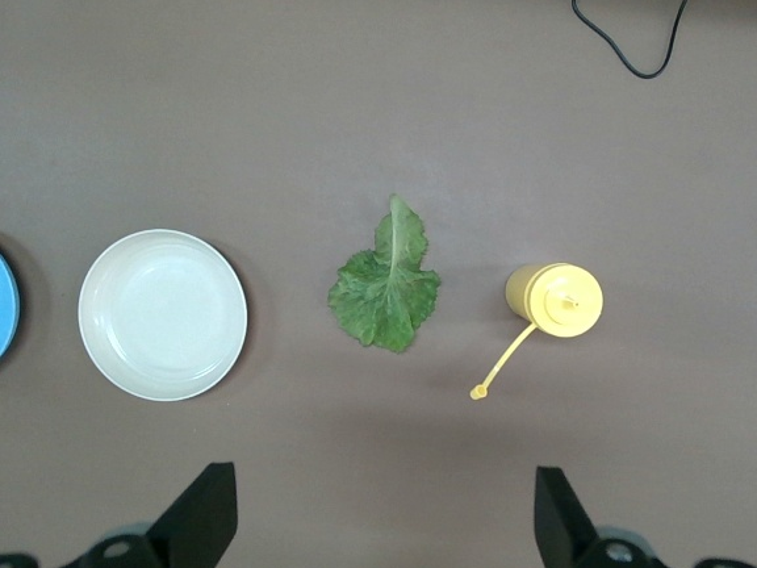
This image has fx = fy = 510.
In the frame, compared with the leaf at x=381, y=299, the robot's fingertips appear lower.
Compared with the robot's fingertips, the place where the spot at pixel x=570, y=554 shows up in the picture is lower.
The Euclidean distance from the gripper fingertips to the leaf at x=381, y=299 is 0.422 meters.
